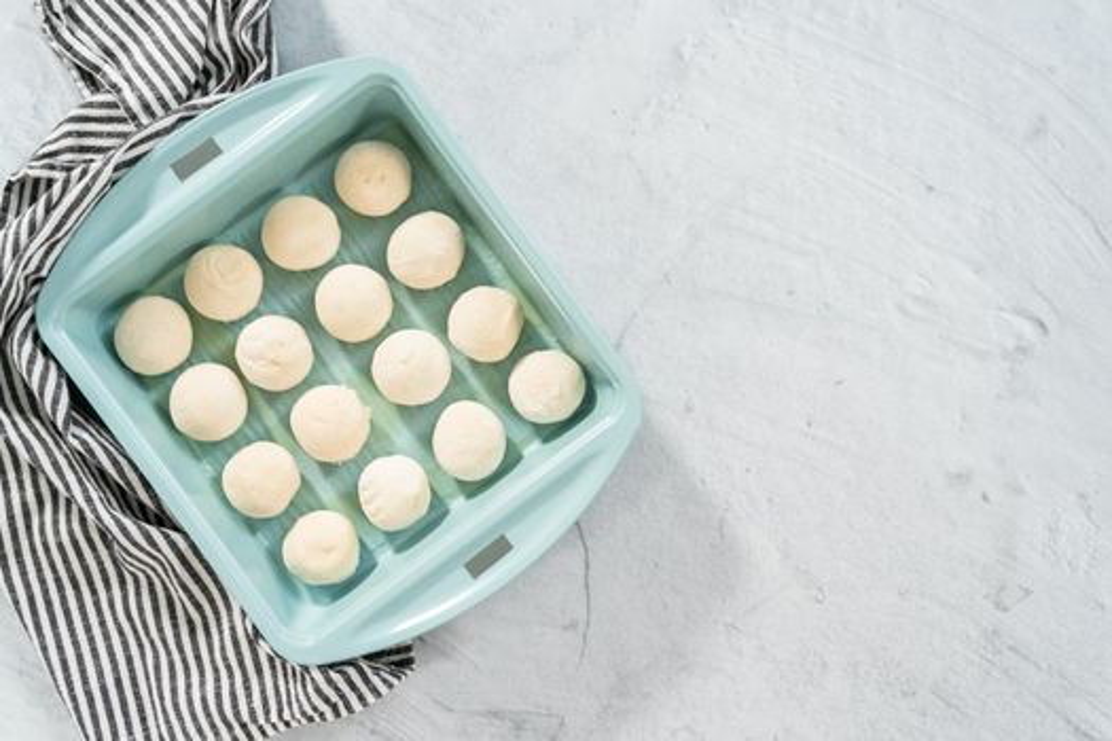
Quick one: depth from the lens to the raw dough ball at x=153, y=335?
The distance between the lens and the raw dough ball at x=153, y=335 is 124 centimetres.

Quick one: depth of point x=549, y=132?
The distance between the lens and point x=549, y=132 is 132 centimetres.

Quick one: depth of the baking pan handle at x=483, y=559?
The distance between the lens and the baking pan handle at x=483, y=559 is 123 centimetres.

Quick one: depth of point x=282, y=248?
The distance between the lens and point x=282, y=248 is 126 centimetres.

